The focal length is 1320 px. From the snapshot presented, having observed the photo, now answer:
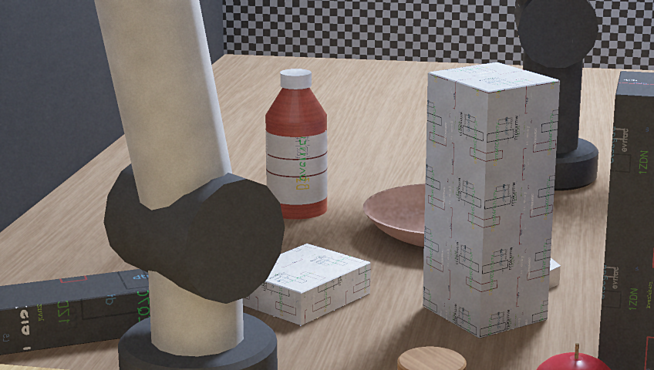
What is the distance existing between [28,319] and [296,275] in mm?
213

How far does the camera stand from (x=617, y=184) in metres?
0.870

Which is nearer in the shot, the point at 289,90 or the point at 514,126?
the point at 514,126

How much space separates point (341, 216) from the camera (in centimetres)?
128.3

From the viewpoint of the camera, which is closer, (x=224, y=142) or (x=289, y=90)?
(x=224, y=142)

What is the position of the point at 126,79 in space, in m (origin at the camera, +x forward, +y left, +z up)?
(0.828, 0.126, 0.067)

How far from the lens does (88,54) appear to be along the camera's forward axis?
144.6 centimetres

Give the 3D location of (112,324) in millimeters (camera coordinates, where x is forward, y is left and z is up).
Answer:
(1003, 164, -106)

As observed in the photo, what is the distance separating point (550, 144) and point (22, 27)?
552 millimetres

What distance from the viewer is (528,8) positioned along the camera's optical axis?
51.51 inches

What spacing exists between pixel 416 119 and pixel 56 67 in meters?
0.480

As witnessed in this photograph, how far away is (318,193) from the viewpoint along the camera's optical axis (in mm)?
1275

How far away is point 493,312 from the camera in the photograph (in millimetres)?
1008

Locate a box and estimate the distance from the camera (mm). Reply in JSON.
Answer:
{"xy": [489, 196], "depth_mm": 974}

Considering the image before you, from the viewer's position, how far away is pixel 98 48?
4.841 ft

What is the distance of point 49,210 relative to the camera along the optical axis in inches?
51.20

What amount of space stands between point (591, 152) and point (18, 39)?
0.590 m

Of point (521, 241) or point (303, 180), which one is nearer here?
point (521, 241)
